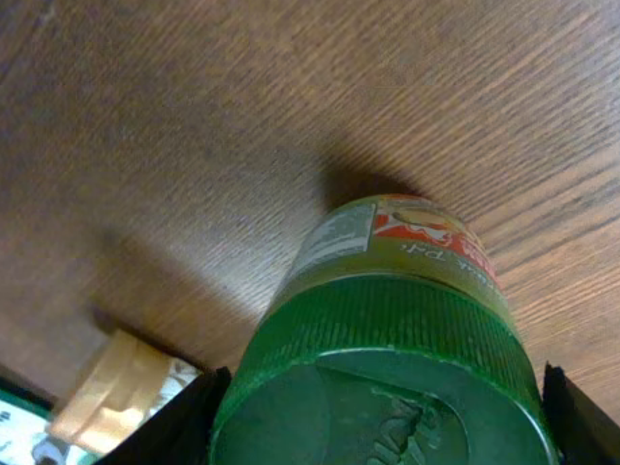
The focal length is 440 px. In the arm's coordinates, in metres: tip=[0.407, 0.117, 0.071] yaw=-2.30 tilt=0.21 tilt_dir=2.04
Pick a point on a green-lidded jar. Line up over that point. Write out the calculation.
Green-lidded jar: at (382, 396)
Going straight down, the gripper lands at: (373, 401)
Offset right in the image ≈ 0.003 m
Offset up in the image ≈ 0.013 m
Image right, in the arm's axes = (cos(yaw), sin(yaw)) = (cos(-2.30), sin(-2.30)) = (-0.666, -0.746)
Image up, in the arm's axes = (-sin(yaw), cos(yaw)) = (0.746, -0.666)
Move = offset right × image right + offset up × image up = 0.003 × (-0.666, -0.746) + 0.013 × (0.746, -0.666) = (0.008, -0.011) m
Goal = tip + move = (0.407, 0.117) + (0.008, -0.011) = (0.415, 0.106) m
Distance to move = √(0.008² + (-0.011)²) = 0.014 m
Lined up to begin with (within 0.02 m)? 0.014 < 0.02, so yes
